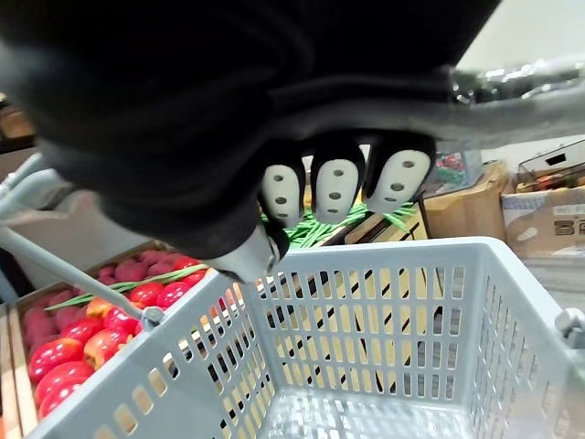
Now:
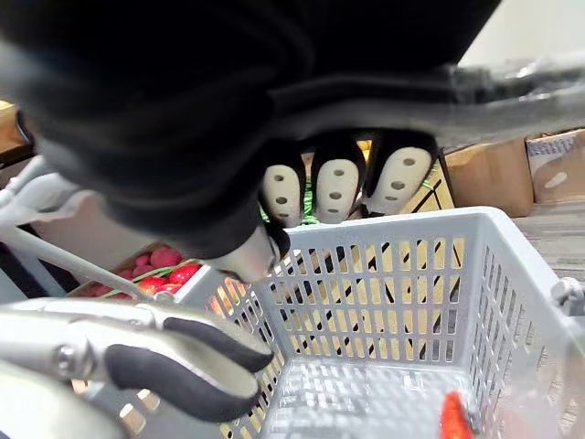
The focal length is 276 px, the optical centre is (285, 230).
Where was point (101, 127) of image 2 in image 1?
on the gripper
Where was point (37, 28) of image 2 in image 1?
on the gripper
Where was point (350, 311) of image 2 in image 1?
[341, 343]
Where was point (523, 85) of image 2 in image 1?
on the gripper
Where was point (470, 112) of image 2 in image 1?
on the gripper
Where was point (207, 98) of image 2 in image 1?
on the gripper
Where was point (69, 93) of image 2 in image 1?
on the gripper
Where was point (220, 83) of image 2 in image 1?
on the gripper
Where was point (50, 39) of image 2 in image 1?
on the gripper
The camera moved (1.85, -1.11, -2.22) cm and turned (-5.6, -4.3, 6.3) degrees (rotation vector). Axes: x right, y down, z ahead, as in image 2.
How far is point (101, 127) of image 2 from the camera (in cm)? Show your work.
In image 1: it moves with the camera, so can't triangulate
Estimated depth ≈ 4.9 cm
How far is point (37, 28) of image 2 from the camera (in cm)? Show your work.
In image 1: it moves with the camera, so can't triangulate
Estimated depth ≈ 3.8 cm
